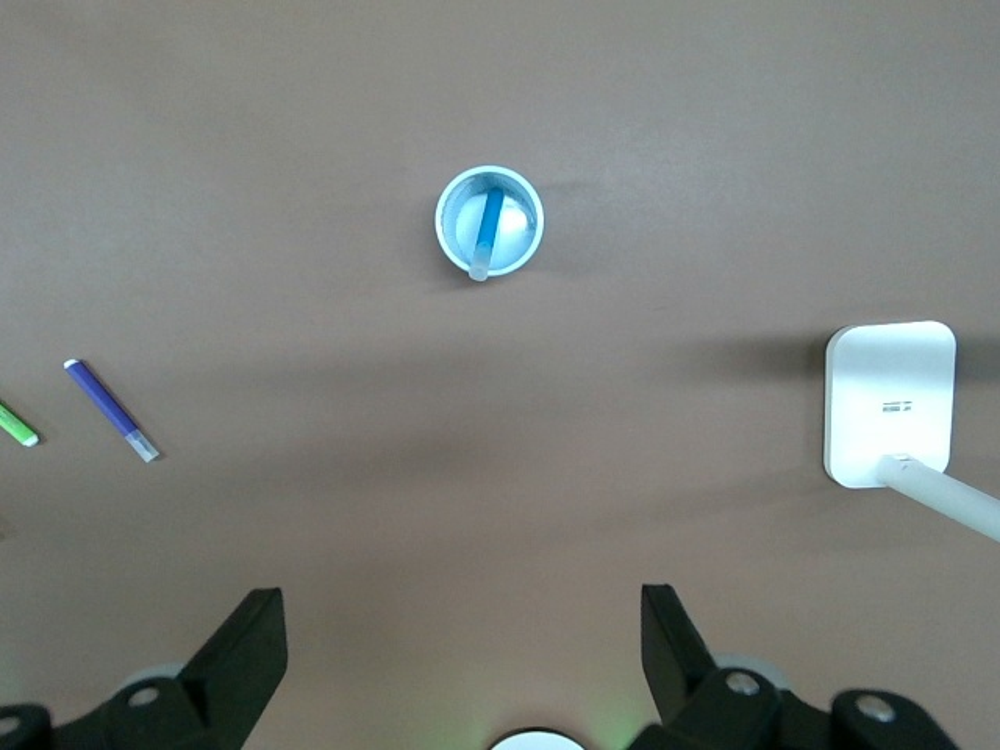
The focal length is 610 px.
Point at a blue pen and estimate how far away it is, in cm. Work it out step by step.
Pixel: (78, 371)
Edges: (68, 359), (153, 457)
Apparent size = sqrt((153 - 68)^2 + (457 - 359)^2) = 130 px
Real size: about 13.2 cm
Depth = focal length * real size / apparent size = 610 * 13.2 / 130 = 61.9 cm
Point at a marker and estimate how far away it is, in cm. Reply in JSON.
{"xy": [22, 433], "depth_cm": 64.5}
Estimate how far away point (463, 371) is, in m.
0.626
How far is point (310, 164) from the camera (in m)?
0.591
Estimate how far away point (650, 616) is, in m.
0.139
